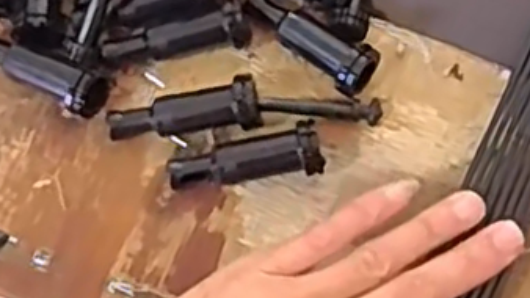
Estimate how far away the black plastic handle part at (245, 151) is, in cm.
39.4
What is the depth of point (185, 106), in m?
0.395
